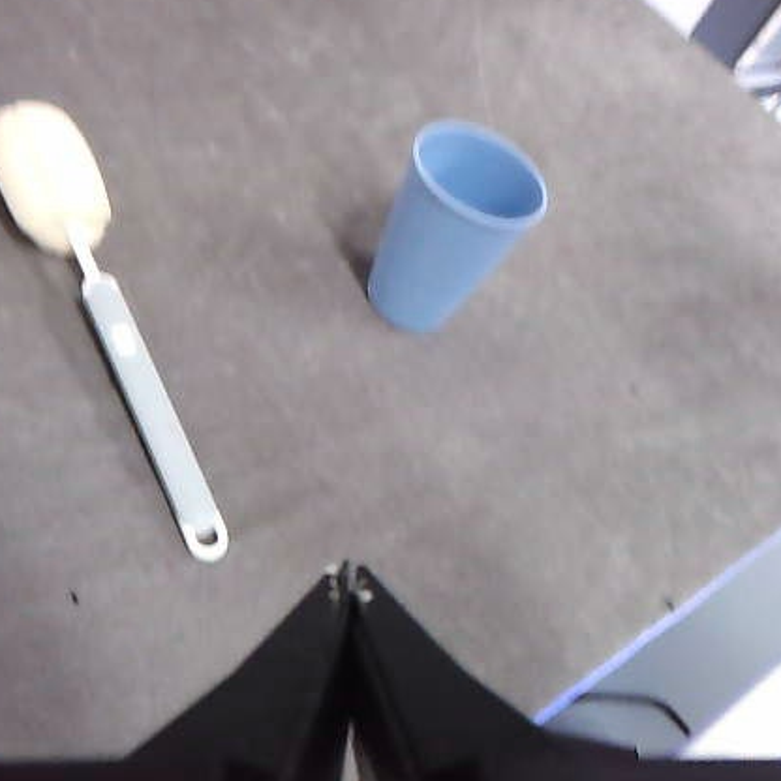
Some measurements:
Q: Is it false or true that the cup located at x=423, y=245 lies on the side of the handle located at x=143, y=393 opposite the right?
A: false
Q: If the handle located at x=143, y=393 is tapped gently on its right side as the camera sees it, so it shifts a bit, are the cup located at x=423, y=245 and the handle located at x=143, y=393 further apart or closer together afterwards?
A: further apart
